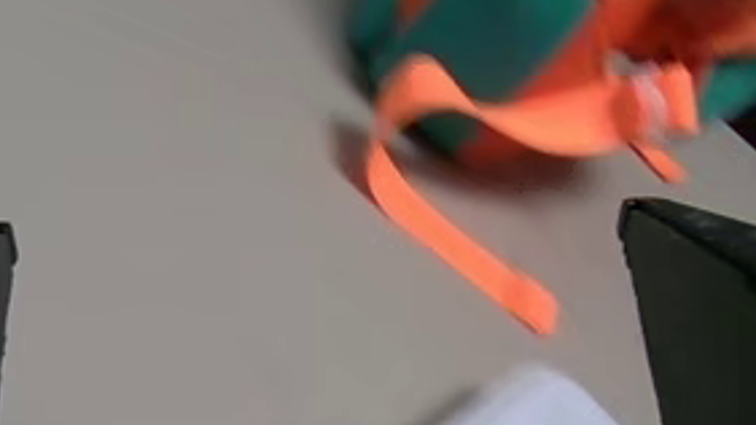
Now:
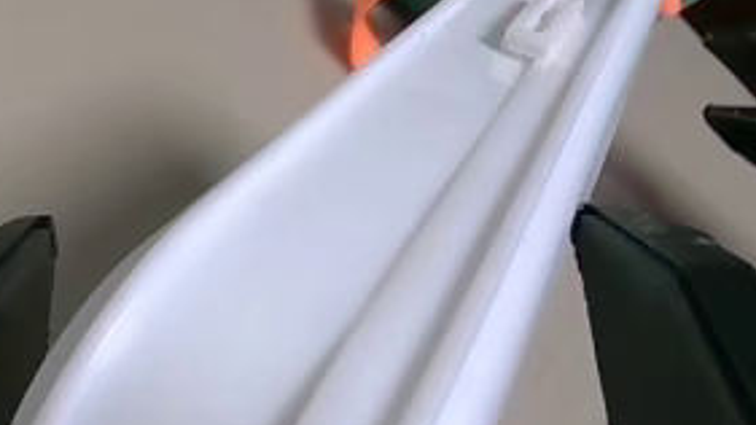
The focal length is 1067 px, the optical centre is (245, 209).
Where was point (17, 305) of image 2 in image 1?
on the gripper
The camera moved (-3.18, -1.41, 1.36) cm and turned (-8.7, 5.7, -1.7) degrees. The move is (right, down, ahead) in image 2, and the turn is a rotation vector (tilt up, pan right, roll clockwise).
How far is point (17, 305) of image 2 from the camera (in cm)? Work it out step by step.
In image 1: it moves with the camera, so can't triangulate
Depth by eye: about 11.5 cm
